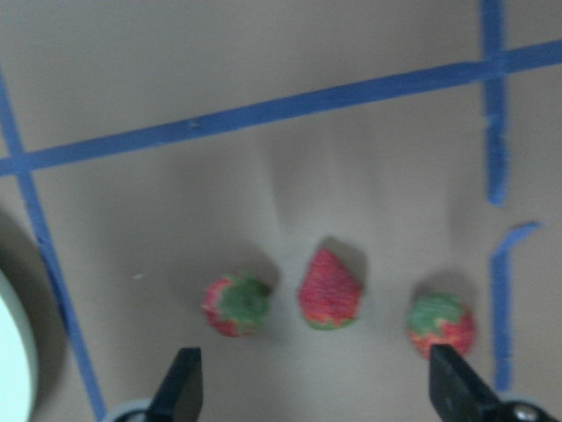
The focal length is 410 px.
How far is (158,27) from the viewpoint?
0.189 metres

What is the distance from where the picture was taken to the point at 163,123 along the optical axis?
0.660 feet

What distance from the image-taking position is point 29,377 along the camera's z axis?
21.8 cm

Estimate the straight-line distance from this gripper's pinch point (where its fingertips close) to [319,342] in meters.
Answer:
0.067

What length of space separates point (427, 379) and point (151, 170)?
0.185 meters

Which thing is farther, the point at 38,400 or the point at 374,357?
the point at 38,400

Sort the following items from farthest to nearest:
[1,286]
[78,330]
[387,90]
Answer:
[78,330]
[1,286]
[387,90]

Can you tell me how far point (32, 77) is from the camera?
20.2cm

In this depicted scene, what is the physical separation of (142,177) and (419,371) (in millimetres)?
181

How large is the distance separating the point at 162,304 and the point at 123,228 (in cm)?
4.8

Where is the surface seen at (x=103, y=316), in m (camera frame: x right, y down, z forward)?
(-0.103, 0.060, 0.235)

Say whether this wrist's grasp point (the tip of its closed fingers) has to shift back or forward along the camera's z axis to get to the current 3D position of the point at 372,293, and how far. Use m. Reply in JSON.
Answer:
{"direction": "forward", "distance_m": 0.053}

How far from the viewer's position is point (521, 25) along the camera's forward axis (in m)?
0.172

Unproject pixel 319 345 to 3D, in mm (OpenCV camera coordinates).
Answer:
(20, 73, 226)

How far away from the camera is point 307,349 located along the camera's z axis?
0.227 m

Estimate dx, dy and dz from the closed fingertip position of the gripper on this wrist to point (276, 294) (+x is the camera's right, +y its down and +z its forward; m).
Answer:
(-0.015, -0.013, 0.060)

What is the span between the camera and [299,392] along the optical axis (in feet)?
0.773

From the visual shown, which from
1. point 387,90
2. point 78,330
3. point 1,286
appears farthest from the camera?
point 78,330

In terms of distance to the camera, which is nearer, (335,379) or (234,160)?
(234,160)

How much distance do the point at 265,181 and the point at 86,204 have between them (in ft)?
0.322

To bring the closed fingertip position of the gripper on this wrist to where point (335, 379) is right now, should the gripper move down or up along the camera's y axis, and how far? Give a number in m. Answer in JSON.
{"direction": "down", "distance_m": 0.037}

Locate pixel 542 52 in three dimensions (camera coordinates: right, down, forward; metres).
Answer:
(0.111, -0.068, 0.174)

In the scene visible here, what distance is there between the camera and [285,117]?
193 millimetres

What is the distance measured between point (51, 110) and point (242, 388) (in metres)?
0.184

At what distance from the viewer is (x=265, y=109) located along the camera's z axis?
193 mm

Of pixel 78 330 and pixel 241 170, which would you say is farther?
pixel 78 330

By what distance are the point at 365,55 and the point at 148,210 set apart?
0.432 ft
